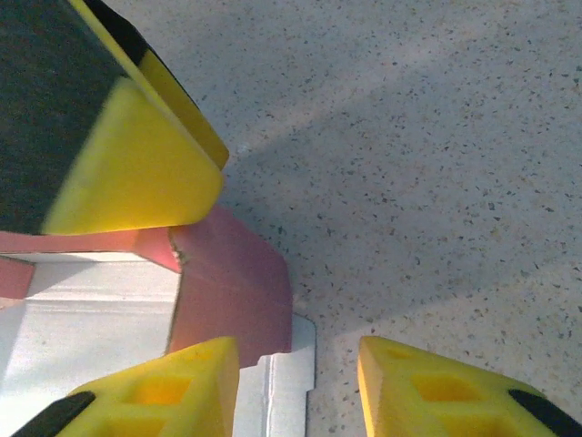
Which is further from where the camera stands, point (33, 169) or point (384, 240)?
point (384, 240)

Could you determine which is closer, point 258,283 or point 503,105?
point 258,283

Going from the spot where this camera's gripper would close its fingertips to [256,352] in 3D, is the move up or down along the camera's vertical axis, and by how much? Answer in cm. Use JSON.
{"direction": "down", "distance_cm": 2.2}

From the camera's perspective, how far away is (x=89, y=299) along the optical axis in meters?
0.25

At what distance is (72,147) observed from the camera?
0.07 metres

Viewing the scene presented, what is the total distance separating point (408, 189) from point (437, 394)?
159 mm

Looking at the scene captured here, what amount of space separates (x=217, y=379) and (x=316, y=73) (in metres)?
0.24

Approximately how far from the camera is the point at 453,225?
20.1 centimetres

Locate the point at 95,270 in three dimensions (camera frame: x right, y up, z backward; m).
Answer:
(-0.141, -0.035, -0.254)

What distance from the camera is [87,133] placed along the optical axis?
67mm

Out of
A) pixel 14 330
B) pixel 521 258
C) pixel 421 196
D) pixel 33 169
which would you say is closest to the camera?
pixel 33 169

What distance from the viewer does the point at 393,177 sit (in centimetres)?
22.1

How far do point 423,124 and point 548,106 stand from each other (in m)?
0.07

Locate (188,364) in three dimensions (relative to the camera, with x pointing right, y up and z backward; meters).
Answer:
(-0.022, -0.030, -0.074)

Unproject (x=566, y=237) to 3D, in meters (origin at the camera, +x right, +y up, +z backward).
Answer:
(0.143, -0.008, -0.184)

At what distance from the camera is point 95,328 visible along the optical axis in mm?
237

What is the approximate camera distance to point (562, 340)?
16.9 centimetres

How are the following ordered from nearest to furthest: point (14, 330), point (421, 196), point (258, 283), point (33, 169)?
1. point (33, 169)
2. point (258, 283)
3. point (421, 196)
4. point (14, 330)

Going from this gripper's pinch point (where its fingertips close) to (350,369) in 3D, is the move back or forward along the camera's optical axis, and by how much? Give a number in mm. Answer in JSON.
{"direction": "forward", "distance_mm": 95}

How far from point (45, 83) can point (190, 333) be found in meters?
0.07

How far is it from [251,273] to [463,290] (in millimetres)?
116

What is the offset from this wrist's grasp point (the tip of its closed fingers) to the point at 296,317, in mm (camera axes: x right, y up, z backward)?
(1, -20, -111)

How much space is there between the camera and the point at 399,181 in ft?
0.72

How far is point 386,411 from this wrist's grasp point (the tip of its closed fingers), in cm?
3.0

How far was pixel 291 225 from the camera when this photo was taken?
22.7 cm

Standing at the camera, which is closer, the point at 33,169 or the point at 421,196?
the point at 33,169

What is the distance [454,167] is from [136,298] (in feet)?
0.72
